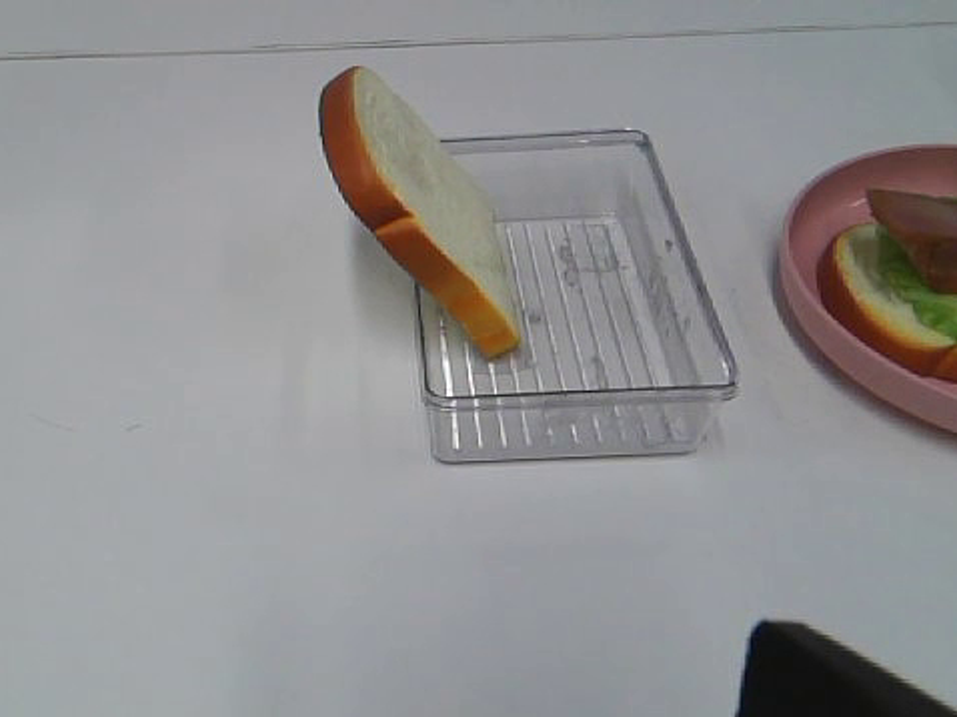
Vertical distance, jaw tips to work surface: 9.5 inches.
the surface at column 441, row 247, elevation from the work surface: 2.8 inches.
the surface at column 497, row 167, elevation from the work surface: 1.3 inches.
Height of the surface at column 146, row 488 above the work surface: 0.0 inches.
